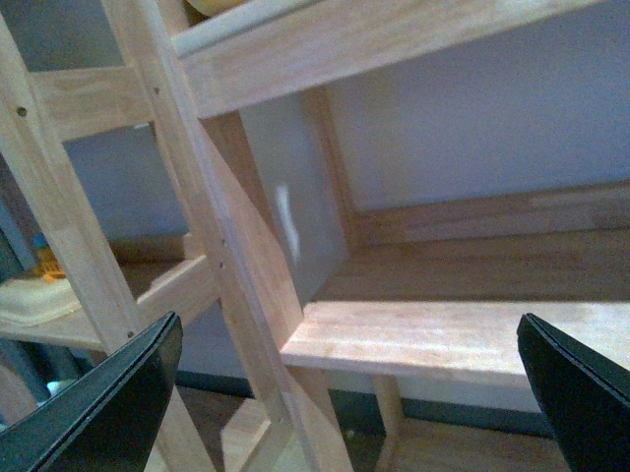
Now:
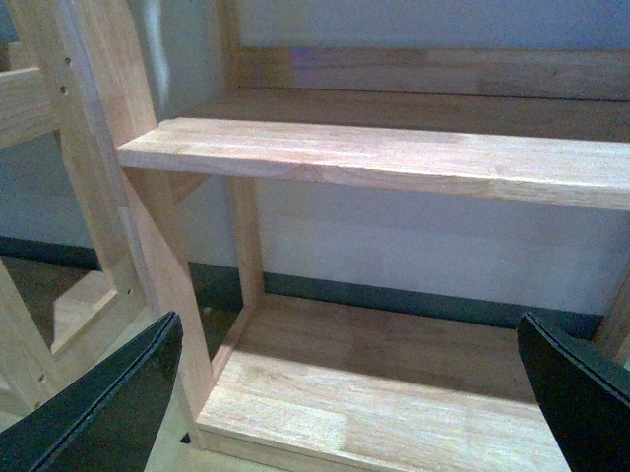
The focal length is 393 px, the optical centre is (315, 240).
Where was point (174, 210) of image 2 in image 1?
[323, 382]
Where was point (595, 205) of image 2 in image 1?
out of view
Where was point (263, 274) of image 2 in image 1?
[400, 400]
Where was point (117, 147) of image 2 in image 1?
[280, 351]
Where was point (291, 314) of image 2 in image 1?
[436, 443]
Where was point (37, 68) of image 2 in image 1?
[205, 256]
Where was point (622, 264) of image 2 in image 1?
out of view
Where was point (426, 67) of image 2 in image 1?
[534, 212]
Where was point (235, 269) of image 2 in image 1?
[372, 396]
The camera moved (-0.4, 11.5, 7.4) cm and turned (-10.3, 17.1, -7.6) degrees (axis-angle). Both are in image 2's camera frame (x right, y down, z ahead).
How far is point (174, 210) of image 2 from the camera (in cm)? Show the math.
Match in image 1: (323, 382)
Lens distortion: small
Corrected for the turn = (323, 382) rotated by (10.3, -17.1, 7.6) degrees = (191, 302)
Parallax in y = 302 - 210 = 92 px
Pixels from centre = 302 - 240 = 62 px
Depth = (focal length * move down - pixels from centre * move ahead) / parallax = (393 * 11.5 - 62 * 7.4) / 92 = (4519.5 - 458.8) / 92 = 4060.7 / 92 = 44.1 cm
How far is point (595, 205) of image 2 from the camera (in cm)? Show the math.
Match in image 1: out of view, so can't triangulate
Depth by eye ~ 27.4 cm
